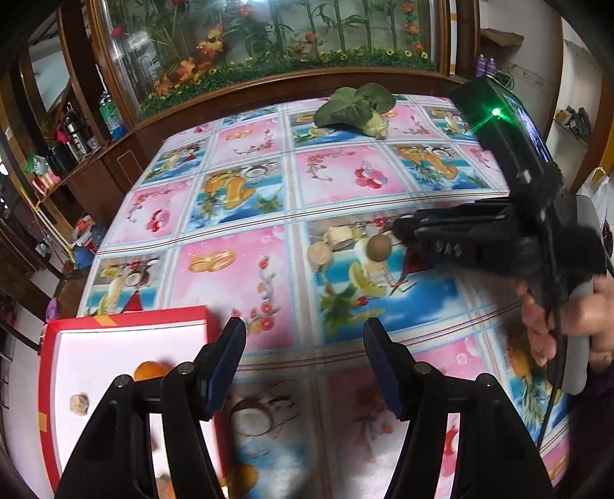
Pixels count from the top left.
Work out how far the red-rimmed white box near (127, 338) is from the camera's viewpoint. Somewhere near 6.8 in.
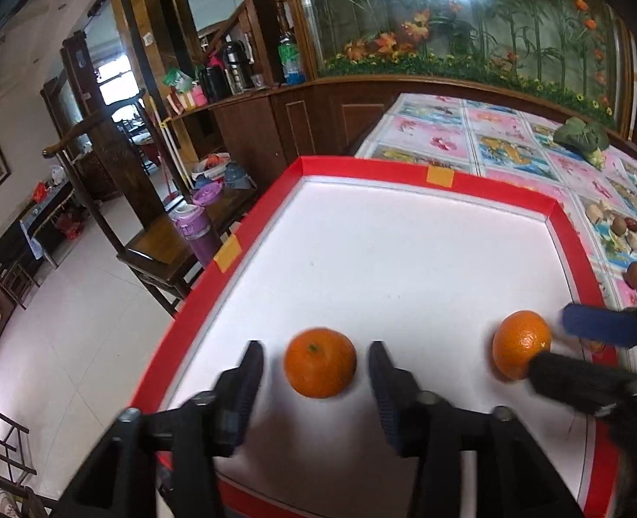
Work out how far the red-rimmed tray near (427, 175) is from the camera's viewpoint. Somewhere near 8.7 in.
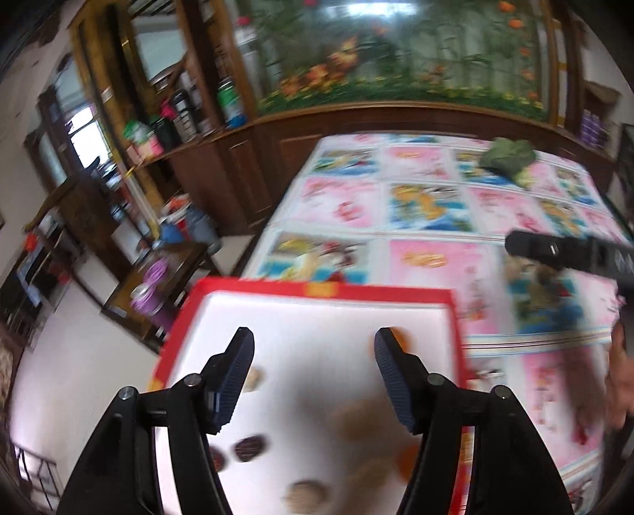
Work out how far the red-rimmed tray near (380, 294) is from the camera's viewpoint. Somewhere near 8.6 in.
